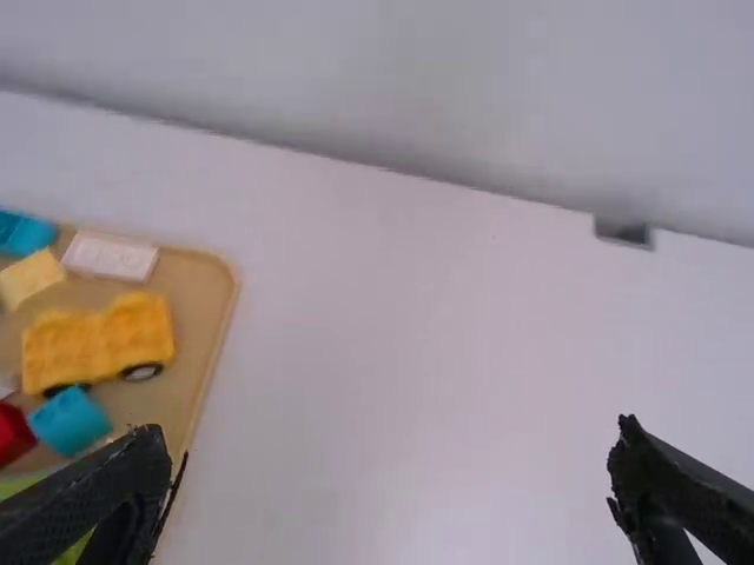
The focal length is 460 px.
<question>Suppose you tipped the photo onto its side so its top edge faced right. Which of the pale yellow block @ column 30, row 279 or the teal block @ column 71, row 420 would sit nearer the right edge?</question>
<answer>the pale yellow block</answer>
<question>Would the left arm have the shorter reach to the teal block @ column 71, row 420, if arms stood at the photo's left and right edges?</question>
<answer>yes</answer>
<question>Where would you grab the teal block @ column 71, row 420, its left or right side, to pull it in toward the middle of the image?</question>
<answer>right</answer>
